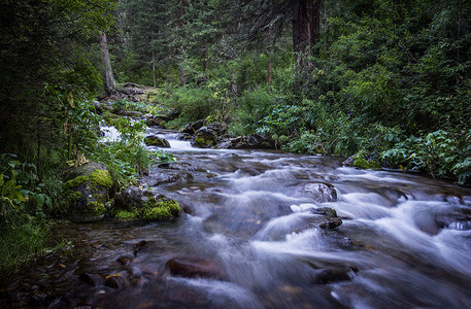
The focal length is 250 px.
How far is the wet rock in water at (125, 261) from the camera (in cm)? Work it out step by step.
Edge pixels: (116, 260), (133, 260)
True size ≈ 16.7 cm
Size in the image = 133 - 116 = 17 px
Distance from the camera = focal length × true size / size in the image = 250 × 16.7 / 17 = 245.6 cm
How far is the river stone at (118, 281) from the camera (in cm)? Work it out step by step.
Edge pixels: (104, 281), (128, 281)
True size ≈ 20.0 cm
Size in the image = 128 - 104 = 24 px
Distance from the camera = focal length × true size / size in the image = 250 × 20.0 / 24 = 208.3 cm
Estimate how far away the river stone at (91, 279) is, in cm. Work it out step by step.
Edge pixels: (79, 276), (100, 282)
True size ≈ 18.4 cm
Size in the image = √((100 - 79)² + (282 - 276)²) = 22 px
Distance from the camera = focal length × true size / size in the image = 250 × 18.4 / 22 = 209.1 cm
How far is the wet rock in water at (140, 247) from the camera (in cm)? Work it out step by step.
Edge pixels: (148, 241), (134, 255)
True size ≈ 21.7 cm
Size in the image = √((148 - 134)² + (255 - 241)²) = 20 px
Distance from the camera = focal length × true size / size in the image = 250 × 21.7 / 20 = 271.2 cm
